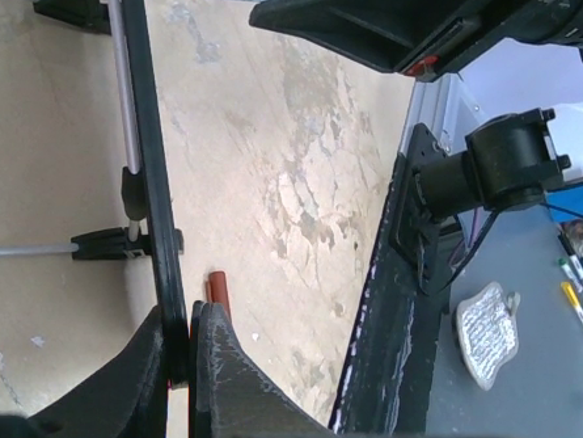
Which object has the greater depth, the spot at <256, 54> or the spot at <498, 409>? Answer in JSON.
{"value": "spot at <498, 409>"}
Estimate the distance from the camera to the spot at <9, 379>. Use cm. Roughly is fine. Answer in JSON.
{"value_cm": 26}
Could you estimate how far the spot at <157, 344> is from the camera, in cm? Roughly is fine. Answer in JSON.
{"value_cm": 11}
I'm trying to figure out how much farther back the spot at <464, 19> is than the spot at <132, 179>. Any idea, in cm? Roughly is fine. Answer in JSON.
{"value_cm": 12}
How far is the spot at <349, 340> from where the picture was taken, in cm? Roughly is fine. Answer in JSON.
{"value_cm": 49}
